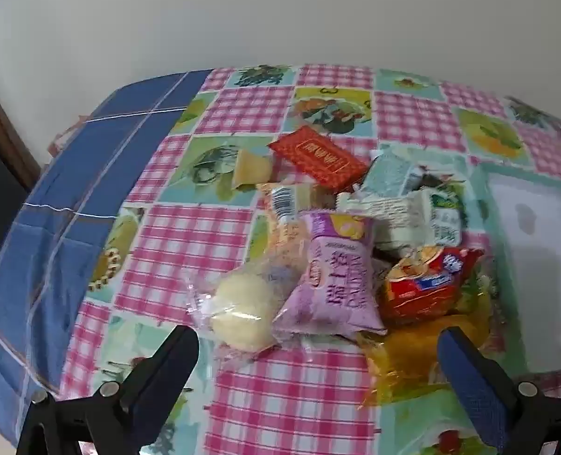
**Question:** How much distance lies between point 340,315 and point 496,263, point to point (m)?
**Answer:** 0.176m

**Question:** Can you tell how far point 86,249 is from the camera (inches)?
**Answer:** 11.3in

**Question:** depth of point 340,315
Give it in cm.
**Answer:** 15.5cm

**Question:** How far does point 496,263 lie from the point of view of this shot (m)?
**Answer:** 0.210m

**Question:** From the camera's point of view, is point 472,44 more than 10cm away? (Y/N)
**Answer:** Y

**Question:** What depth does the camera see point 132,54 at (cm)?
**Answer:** 51.0cm

